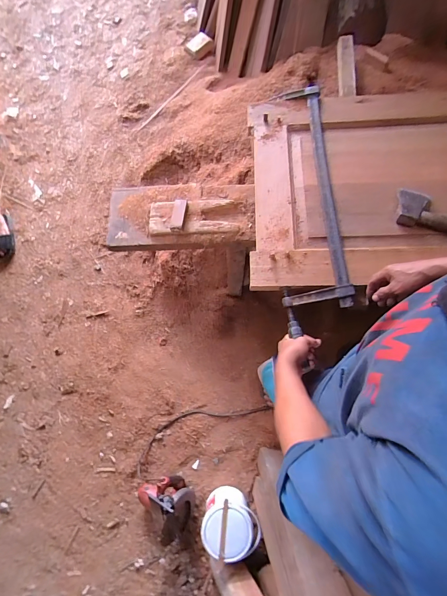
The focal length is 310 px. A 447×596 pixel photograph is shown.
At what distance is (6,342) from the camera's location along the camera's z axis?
1554mm

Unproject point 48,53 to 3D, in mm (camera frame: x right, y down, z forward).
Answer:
(-1111, -1548, 1984)

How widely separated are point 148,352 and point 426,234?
120.7 cm

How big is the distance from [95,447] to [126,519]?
1.057 ft

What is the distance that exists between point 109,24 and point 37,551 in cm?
288.3

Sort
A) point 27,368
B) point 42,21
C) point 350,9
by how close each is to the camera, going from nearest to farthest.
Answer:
point 350,9, point 27,368, point 42,21

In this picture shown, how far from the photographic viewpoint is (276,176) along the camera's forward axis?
860mm

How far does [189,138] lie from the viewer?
60.22 inches

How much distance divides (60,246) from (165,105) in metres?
0.975

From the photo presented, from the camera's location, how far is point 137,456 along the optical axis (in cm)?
136.8

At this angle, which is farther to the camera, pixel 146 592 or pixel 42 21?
pixel 42 21

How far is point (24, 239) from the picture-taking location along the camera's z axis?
1688 millimetres

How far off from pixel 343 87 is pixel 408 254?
0.619 metres

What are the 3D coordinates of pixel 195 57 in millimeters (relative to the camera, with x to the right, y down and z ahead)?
(-161, -1364, 1779)

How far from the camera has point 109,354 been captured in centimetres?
150.9

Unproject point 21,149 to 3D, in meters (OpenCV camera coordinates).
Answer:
(-1.160, -0.853, 1.804)

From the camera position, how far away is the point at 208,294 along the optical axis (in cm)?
142.0

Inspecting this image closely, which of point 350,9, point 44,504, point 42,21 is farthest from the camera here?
point 42,21

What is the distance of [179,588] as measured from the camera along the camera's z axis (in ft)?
4.048

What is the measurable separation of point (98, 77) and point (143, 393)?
73.99 inches

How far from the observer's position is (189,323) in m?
1.510

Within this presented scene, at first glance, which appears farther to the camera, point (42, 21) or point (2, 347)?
point (42, 21)
